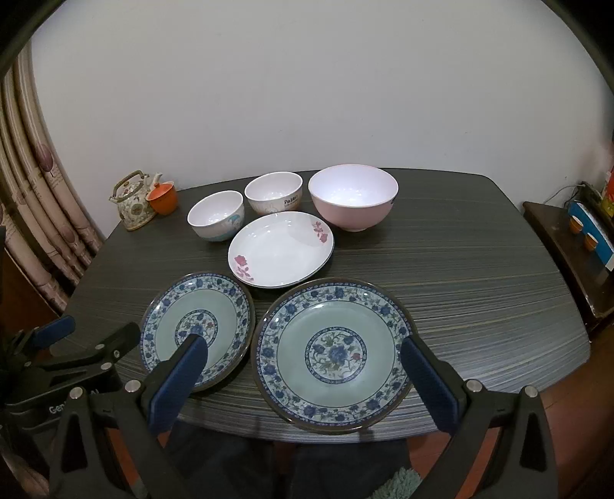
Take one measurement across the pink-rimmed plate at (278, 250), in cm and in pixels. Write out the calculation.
Real size ≈ 15.6 cm
Edges: (228, 262), (333, 236)
Size in pixels = √((333 − 228)² + (262 − 236)²) = 108 px
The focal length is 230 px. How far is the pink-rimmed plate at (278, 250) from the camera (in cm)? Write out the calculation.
Depth = focal length × real size ÷ size in pixels = 230 × 15.6 ÷ 108 = 33.2 cm
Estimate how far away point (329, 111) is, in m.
0.41
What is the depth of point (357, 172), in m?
0.37
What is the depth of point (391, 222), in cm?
37.4
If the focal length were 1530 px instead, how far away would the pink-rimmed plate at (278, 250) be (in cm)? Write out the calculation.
Depth = focal length × real size ÷ size in pixels = 1530 × 15.6 ÷ 108 = 221.0 cm
